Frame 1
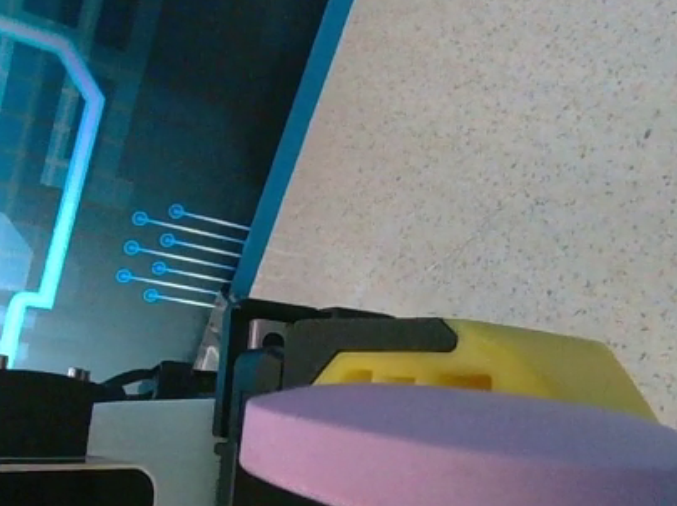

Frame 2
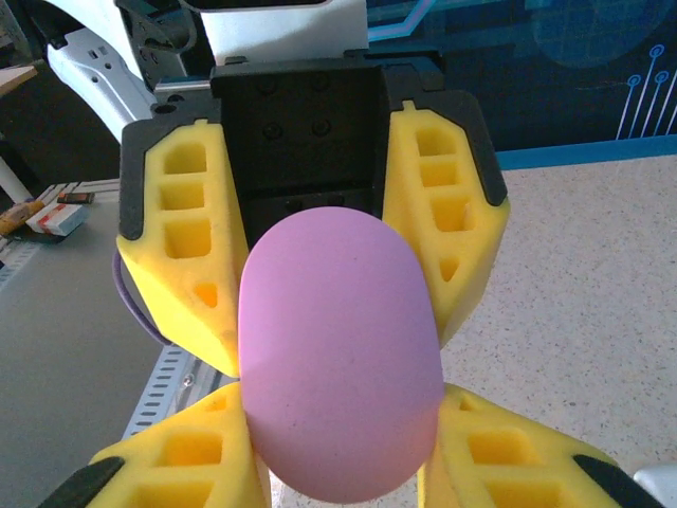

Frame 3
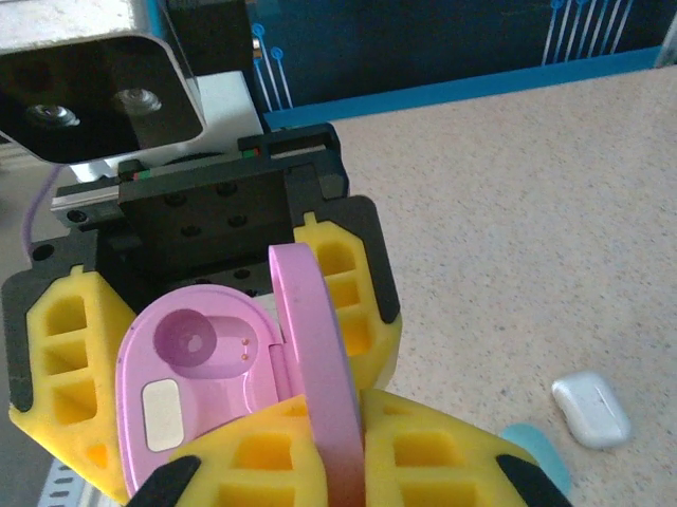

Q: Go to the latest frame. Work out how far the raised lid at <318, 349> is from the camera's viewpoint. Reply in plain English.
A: The raised lid at <318, 349> is at a depth of 72 millimetres.
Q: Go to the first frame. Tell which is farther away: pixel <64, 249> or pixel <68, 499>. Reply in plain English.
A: Comparing pixel <64, 249> with pixel <68, 499>, the object at greater depth is pixel <64, 249>.
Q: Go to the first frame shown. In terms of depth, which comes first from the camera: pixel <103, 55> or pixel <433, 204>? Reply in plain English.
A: Of pixel <103, 55> and pixel <433, 204>, the shallower in depth is pixel <433, 204>.
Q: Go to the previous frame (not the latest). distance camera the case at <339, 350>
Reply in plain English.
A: The camera is separated from the case at <339, 350> by 80 millimetres.
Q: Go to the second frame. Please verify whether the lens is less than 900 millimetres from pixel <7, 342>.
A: yes
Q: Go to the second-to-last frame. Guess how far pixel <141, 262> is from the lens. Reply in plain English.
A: Pixel <141, 262> appears at a camera distance of 92 millimetres.
